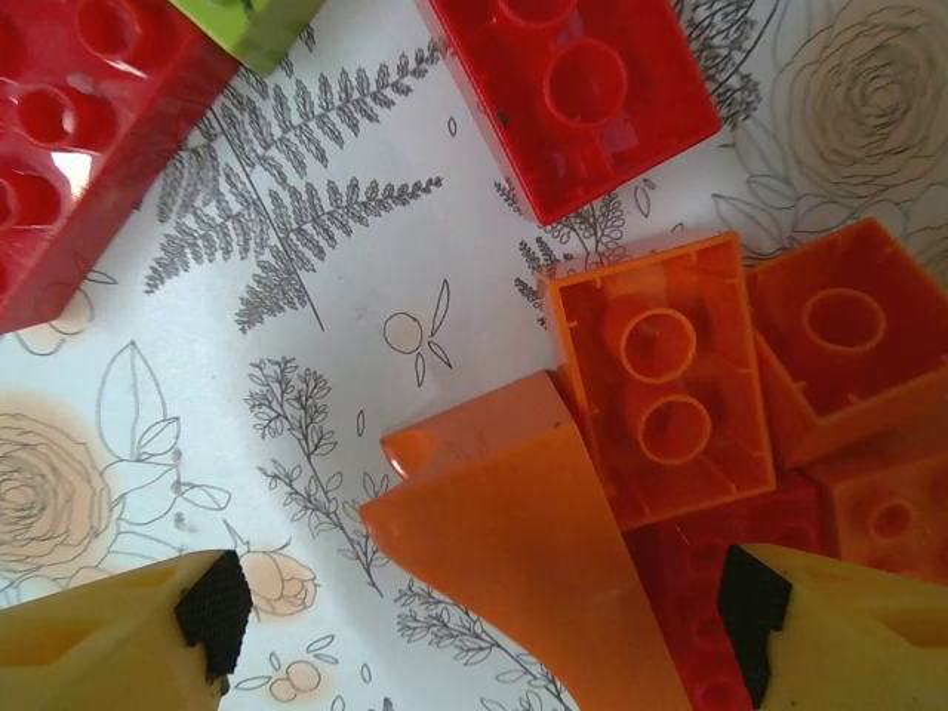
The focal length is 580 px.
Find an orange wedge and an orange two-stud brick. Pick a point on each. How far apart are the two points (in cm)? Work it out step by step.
Orange wedge: at (496, 511), depth ≈ 9.4 cm
Orange two-stud brick: at (667, 385), depth ≈ 10.1 cm
Gap across the image ≈ 3.6 cm
Depth gap = 10.1 - 9.4 = 0.7 cm
Total distance = √(gap across the image² + depth gap²) = √(3.6² + 0.7²) = 3.7 cm
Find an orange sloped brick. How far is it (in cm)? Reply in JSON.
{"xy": [504, 579], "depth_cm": 9.7}
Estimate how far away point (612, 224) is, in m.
0.114
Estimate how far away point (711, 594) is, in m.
0.113
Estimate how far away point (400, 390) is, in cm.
12.0
